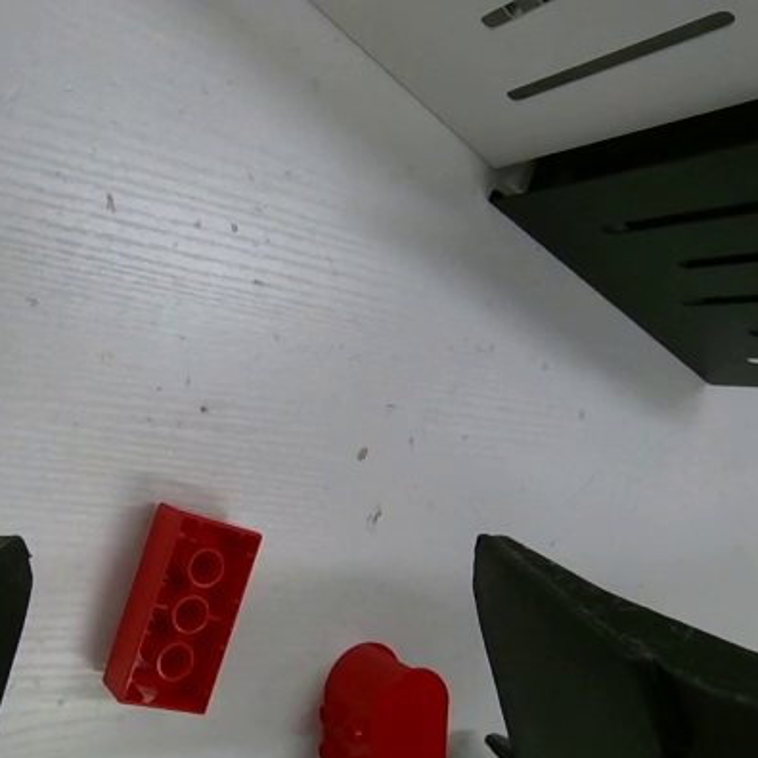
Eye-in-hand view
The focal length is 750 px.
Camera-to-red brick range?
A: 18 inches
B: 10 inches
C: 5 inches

B

